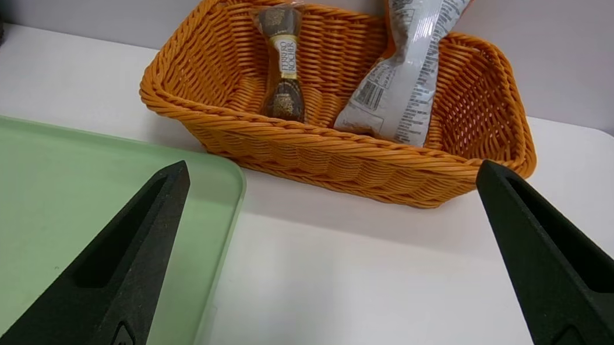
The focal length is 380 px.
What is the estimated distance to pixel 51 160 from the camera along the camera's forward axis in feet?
1.082

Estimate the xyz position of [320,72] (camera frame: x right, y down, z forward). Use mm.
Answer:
(14, -109, 420)

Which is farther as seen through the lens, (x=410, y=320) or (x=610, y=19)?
(x=610, y=19)

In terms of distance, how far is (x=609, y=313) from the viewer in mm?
72

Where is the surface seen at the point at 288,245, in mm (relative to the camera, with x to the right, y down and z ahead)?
(-15, 59, 303)

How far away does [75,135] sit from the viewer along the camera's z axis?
345 mm

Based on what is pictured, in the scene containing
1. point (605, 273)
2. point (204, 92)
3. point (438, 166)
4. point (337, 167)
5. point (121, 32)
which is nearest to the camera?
point (605, 273)

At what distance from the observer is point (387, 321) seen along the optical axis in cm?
26.8

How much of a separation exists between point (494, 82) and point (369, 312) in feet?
0.785

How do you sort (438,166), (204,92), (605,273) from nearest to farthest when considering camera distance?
(605,273) → (438,166) → (204,92)

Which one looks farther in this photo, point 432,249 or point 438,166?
point 432,249

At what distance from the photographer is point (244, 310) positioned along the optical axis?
0.853ft

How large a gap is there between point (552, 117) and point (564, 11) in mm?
134

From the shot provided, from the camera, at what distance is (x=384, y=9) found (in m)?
0.389

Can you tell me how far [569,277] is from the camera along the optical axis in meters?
0.081

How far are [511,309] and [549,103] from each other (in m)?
0.279

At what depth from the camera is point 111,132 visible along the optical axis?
0.363 metres

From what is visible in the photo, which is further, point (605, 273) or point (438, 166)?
point (438, 166)

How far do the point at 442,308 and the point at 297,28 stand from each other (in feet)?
0.901

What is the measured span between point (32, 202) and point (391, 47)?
0.339 metres

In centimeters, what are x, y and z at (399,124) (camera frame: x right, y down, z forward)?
(8.1, -4.1, 33.7)

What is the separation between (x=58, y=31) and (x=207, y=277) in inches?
15.38

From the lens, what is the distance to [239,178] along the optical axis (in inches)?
13.09
